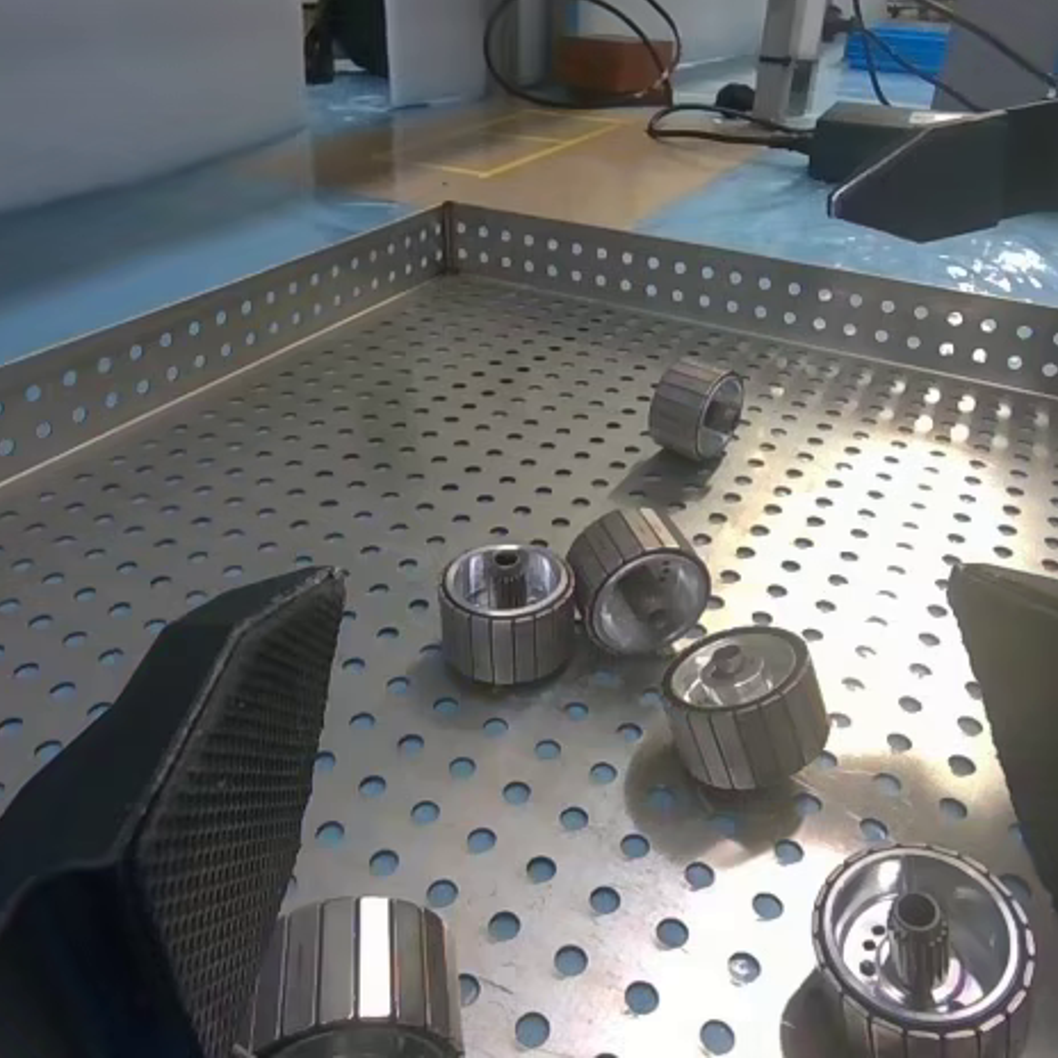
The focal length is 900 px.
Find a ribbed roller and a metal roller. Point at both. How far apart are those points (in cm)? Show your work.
Ribbed roller: pixel (742, 694), depth ~ 19.4 cm
Metal roller: pixel (639, 573), depth ~ 23.5 cm
Gap across the image ~ 3.0 cm
Depth gap = 23.5 - 19.4 = 4.1 cm
Distance = sqrt(gap across the image**2 + depth gap**2) = sqrt(3.0**2 + 4.1**2) = 5.1 cm
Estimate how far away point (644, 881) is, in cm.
18.3
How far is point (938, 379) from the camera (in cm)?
39.0
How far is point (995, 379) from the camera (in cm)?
39.4
